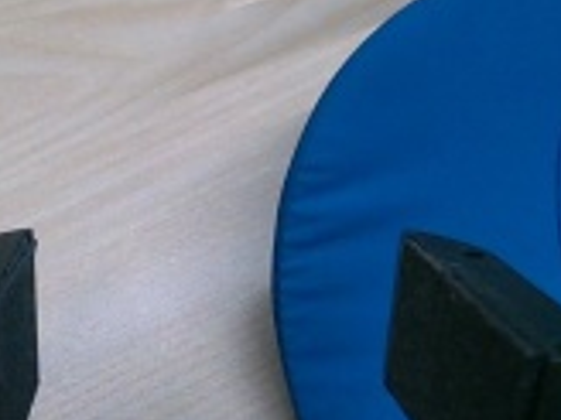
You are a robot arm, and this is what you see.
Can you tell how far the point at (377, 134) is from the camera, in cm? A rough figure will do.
15cm

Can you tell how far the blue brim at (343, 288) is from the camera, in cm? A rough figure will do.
14cm

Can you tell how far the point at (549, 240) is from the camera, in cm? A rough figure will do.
17cm

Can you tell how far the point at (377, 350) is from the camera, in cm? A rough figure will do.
14cm

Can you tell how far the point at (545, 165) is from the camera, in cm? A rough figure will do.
17cm

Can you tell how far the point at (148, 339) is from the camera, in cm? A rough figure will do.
15cm

